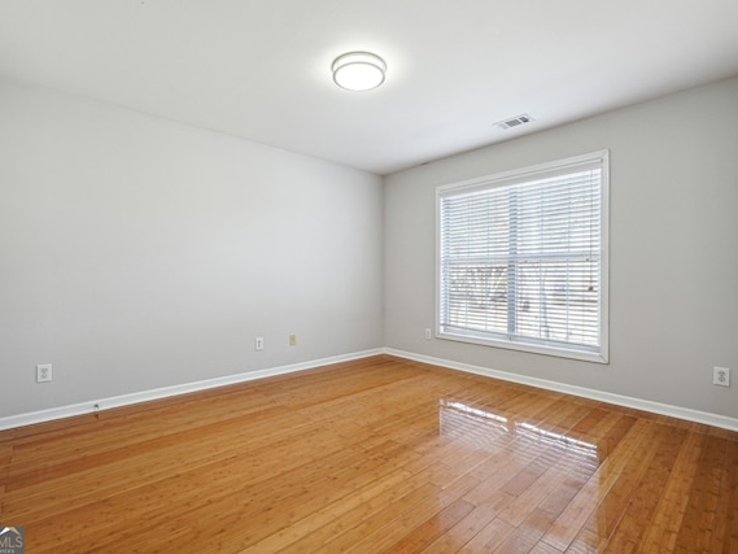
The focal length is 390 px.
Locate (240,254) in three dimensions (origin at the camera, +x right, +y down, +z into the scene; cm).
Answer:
(-133, -23, 393)

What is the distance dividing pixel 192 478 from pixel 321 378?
210cm

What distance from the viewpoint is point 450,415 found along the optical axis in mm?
3048

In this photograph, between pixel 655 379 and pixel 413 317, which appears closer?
pixel 655 379

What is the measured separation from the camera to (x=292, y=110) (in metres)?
3.33

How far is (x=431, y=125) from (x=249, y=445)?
10.2 feet

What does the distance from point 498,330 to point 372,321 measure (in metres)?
1.73

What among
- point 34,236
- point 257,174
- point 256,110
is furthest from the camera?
point 257,174

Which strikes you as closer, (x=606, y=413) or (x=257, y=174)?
(x=606, y=413)

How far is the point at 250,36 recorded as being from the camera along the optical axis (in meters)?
2.31

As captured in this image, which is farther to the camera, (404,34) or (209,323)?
(209,323)

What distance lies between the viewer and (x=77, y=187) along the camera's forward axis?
2.95 m

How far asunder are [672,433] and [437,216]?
9.88ft

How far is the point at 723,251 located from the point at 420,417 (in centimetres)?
250

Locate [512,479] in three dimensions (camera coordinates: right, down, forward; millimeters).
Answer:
(778, 1097, 2115)

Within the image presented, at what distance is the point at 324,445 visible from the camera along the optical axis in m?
2.49

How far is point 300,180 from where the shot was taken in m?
4.47

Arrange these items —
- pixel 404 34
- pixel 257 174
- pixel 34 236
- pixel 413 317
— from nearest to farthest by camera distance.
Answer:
pixel 404 34 → pixel 34 236 → pixel 257 174 → pixel 413 317

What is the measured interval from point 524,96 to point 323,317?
3083 millimetres

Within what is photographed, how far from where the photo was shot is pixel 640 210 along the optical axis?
3.23 m

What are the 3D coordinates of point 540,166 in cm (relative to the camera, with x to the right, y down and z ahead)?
(167, -108, 381)

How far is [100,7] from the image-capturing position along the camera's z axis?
2025 mm

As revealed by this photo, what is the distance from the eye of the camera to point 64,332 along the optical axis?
290 centimetres
